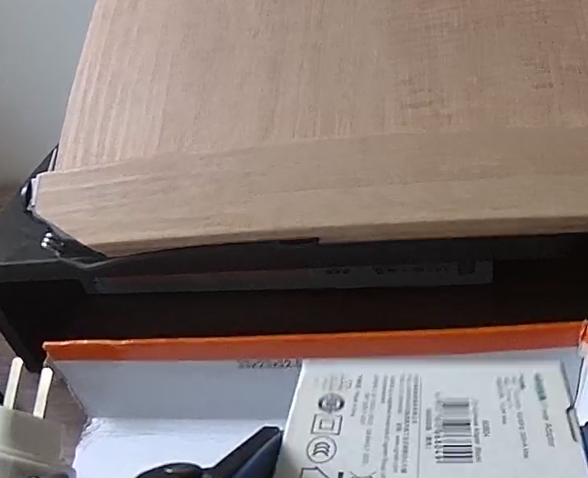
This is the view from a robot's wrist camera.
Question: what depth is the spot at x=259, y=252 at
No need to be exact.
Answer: That's 22 cm.

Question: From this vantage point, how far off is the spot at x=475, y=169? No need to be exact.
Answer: 20 cm from the camera.

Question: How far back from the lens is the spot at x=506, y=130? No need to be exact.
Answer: Around 20 cm.

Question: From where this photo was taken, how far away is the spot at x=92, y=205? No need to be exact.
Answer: Approximately 24 cm.

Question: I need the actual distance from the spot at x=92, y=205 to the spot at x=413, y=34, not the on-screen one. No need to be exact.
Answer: Looks like 14 cm.

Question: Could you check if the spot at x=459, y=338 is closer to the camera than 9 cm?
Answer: No

